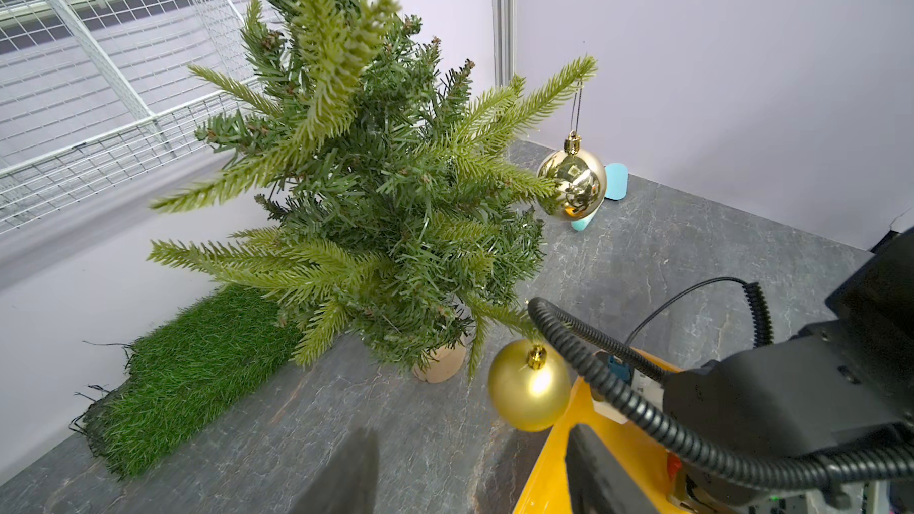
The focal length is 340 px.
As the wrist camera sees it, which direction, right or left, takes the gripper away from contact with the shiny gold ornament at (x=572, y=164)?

left

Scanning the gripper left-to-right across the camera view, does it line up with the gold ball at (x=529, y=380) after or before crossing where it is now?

after

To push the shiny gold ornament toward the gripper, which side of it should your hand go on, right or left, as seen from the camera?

right

